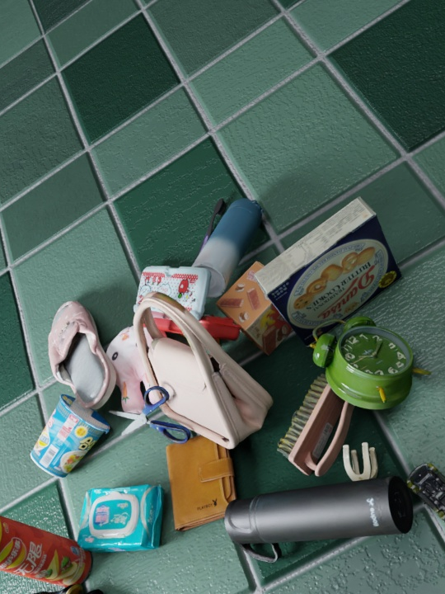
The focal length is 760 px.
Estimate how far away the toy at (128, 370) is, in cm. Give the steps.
Opposite edges: (118, 333), (139, 414)
Physical size ≈ 13.8 cm
Apparent size = √((139 - 118)² + (414 - 333)²) = 84 px
Depth = focal length × physical size / apparent size = 760 × 13.8 / 84 = 124.9 cm
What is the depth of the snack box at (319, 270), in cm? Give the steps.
Opposite edges: (276, 309), (383, 230)
Physical size ≈ 19.0 cm
Apparent size = √((383 - 276)² + (309 - 230)²) = 133 px
Depth = focal length × physical size / apparent size = 760 × 19.0 / 133 = 108.6 cm
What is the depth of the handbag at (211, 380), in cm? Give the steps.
Opposite edges: (136, 306), (258, 430)
Physical size ≈ 25.0 cm
Apparent size = √((258 - 136)² + (430 - 306)²) = 174 px
Depth = focal length × physical size / apparent size = 760 × 25.0 / 174 = 109.2 cm
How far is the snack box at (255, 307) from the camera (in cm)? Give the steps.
Opposite edges: (235, 281), (290, 336)
Physical size ≈ 12.0 cm
Apparent size = √((290 - 235)² + (336 - 281)²) = 78 px
Depth = focal length × physical size / apparent size = 760 × 12.0 / 78 = 116.9 cm
